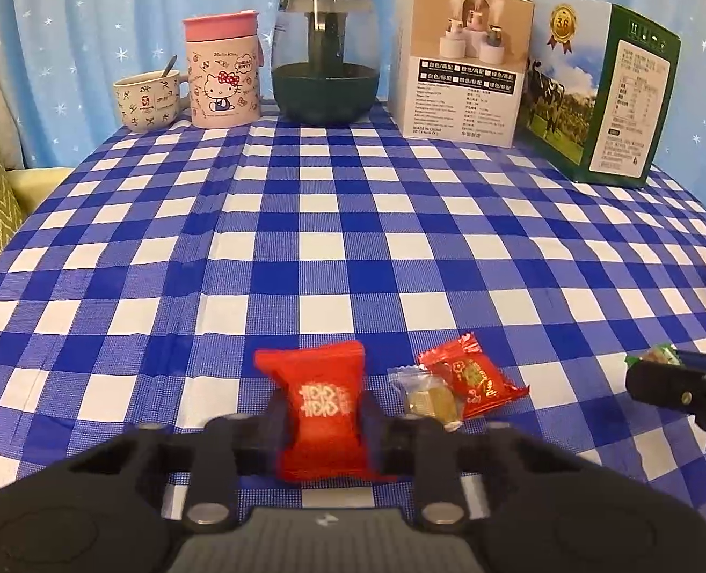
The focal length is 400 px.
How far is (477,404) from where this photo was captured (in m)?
0.16

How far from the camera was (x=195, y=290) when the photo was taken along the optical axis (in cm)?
21.6

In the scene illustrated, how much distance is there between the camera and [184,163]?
0.34m

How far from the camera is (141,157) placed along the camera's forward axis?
355 millimetres

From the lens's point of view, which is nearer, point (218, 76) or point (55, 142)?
point (218, 76)

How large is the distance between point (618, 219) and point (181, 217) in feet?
1.24

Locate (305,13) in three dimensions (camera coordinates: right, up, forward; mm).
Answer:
(-46, 298, 362)

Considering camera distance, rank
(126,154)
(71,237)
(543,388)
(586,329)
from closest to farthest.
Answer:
1. (543,388)
2. (586,329)
3. (71,237)
4. (126,154)

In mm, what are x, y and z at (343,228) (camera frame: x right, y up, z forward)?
(-6, 39, 268)

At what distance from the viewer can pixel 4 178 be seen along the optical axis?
66.6 cm

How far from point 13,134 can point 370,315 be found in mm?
1136

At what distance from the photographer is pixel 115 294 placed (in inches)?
8.26

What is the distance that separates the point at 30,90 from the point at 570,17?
1.14m

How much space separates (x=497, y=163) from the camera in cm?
37.6

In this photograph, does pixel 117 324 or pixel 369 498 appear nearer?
pixel 369 498

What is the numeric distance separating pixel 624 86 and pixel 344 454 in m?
0.42

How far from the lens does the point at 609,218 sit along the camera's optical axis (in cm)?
31.6

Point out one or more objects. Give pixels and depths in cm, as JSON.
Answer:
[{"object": "red packet", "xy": [324, 408], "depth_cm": 13.2}]
